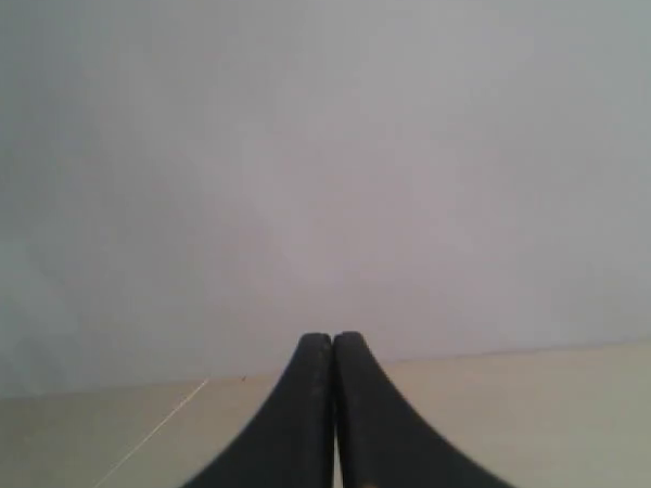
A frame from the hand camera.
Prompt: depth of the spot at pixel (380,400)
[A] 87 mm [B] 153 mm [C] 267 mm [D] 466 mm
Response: A

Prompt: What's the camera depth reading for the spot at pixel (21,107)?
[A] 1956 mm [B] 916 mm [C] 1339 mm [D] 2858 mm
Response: B

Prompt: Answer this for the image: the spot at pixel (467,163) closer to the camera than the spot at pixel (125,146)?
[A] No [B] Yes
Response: B

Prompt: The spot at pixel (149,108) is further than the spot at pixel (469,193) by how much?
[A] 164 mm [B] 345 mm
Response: A

